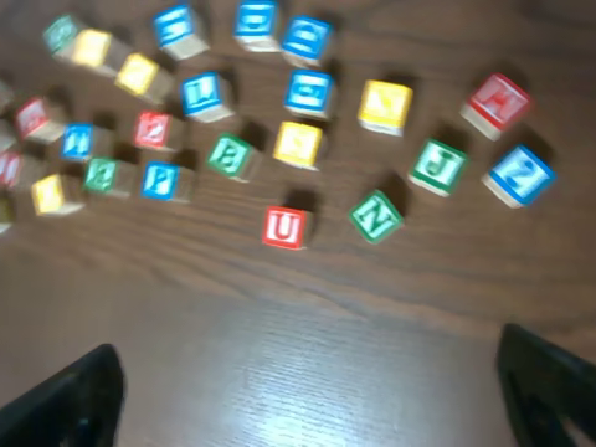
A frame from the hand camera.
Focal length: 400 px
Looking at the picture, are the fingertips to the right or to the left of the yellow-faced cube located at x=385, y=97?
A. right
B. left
B.
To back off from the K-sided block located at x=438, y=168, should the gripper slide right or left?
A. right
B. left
B.
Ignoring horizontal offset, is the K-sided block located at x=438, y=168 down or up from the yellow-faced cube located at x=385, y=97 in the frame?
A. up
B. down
B.
